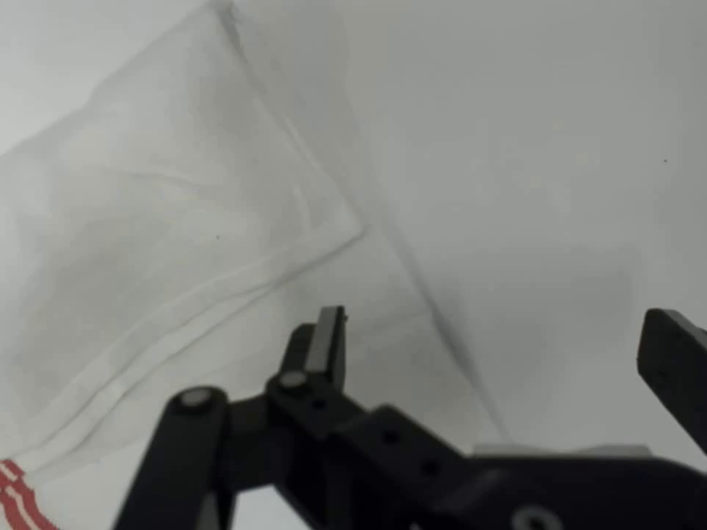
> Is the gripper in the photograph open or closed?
The gripper is open.
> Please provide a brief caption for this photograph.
Black gripper above a folded white cloth
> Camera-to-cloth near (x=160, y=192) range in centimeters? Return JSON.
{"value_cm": 23.8}
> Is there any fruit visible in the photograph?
No.
